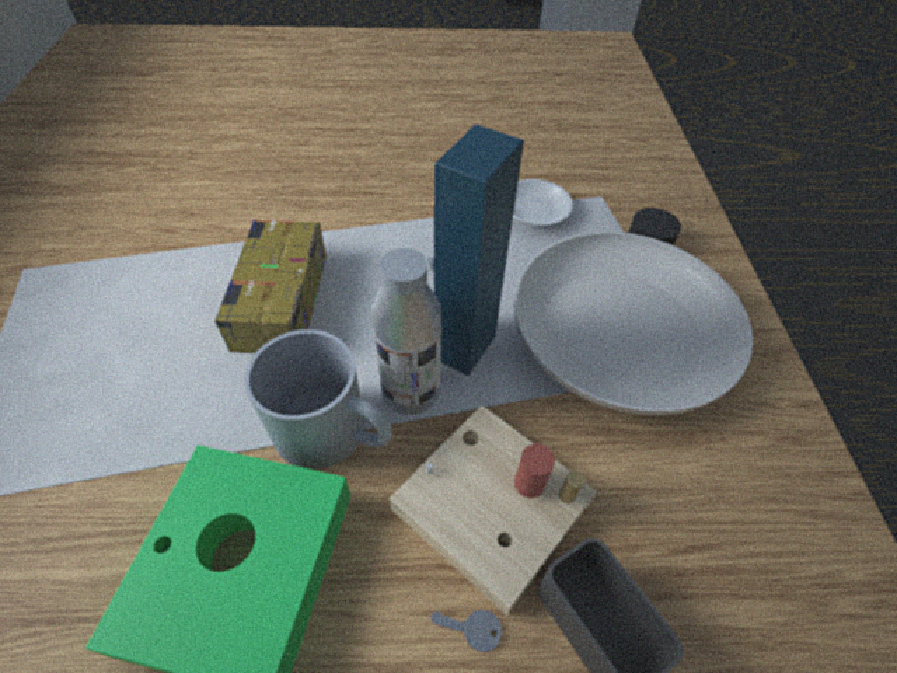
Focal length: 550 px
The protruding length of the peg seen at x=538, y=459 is 39 mm.
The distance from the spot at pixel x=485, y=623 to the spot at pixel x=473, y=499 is 77 mm.
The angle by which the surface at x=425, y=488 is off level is 0°.
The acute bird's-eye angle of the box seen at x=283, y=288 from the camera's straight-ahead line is 0°.
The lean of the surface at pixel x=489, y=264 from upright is 0°.
